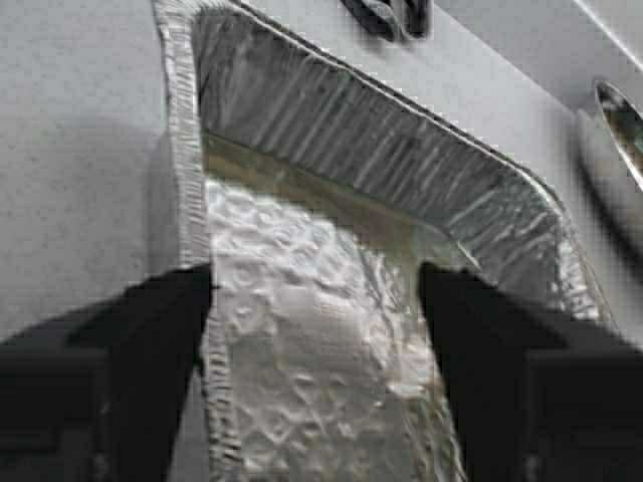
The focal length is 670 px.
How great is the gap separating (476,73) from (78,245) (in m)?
0.446

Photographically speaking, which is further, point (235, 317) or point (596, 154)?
point (596, 154)

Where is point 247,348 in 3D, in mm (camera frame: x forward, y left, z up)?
(259, 28, -34)

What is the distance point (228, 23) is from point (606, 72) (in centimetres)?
63.5

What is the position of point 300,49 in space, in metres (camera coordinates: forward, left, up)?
(0.309, 0.009, 0.098)

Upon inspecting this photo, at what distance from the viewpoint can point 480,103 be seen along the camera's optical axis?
1.818ft

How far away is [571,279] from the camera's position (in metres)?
0.410

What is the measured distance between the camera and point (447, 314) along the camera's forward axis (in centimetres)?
12.1

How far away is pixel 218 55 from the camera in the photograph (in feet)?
0.940

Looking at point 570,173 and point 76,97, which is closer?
point 76,97

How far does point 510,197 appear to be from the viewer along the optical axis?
419mm

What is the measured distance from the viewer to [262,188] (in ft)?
1.031

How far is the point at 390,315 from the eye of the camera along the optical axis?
13.03 inches

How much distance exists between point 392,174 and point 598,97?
17.23 inches

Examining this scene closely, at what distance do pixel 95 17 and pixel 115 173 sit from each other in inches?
3.38

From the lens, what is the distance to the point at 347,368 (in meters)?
0.292

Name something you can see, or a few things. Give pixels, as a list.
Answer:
- steel bowl [612,140]

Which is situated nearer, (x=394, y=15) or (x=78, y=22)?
(x=78, y=22)
